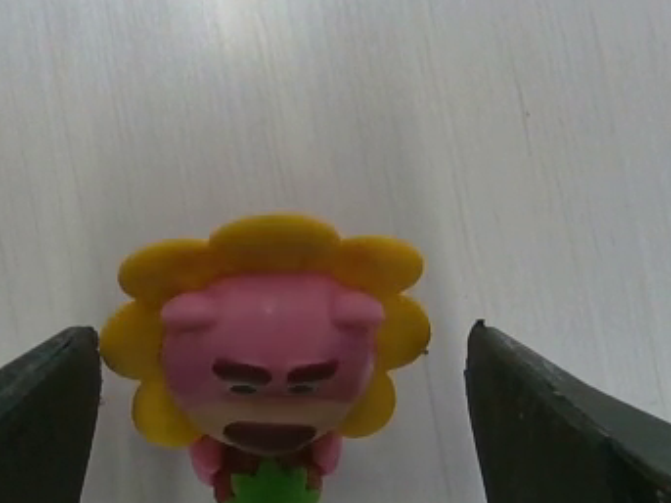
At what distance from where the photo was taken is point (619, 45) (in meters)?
0.187

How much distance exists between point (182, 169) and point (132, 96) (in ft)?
0.065

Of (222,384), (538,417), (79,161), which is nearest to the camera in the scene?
(538,417)

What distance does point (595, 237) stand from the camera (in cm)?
18.4

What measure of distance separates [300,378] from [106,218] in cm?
6.4

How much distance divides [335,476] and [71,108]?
0.101 m

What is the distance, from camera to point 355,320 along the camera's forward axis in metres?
0.134

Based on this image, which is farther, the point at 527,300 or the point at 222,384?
the point at 527,300

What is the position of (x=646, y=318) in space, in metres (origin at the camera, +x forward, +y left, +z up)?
(0.185, -0.073, -0.016)

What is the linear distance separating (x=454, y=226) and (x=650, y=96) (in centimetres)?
5.7

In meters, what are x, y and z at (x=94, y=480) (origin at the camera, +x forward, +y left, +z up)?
(0.165, 0.053, -0.050)

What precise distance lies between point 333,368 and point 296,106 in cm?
6.8

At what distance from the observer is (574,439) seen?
0.312ft

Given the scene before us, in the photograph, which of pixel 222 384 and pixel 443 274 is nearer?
pixel 222 384

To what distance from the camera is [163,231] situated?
0.557 feet

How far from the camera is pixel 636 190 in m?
0.186

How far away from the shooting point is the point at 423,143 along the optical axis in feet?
0.587

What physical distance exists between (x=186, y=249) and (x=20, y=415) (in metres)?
0.042

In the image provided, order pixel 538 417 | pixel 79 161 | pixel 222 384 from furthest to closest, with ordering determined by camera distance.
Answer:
pixel 79 161
pixel 222 384
pixel 538 417

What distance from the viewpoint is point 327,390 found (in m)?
0.136

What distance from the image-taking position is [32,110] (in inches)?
6.57

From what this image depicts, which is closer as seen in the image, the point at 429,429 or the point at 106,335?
the point at 106,335

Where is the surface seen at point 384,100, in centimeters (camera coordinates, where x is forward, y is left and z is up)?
(17.8, -1.1, 3.5)
